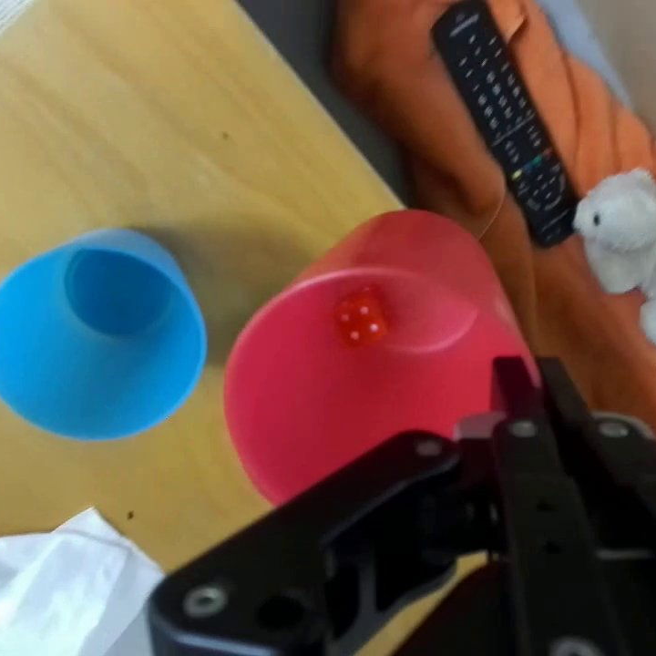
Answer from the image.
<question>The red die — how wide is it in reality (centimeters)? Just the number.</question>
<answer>1.7</answer>
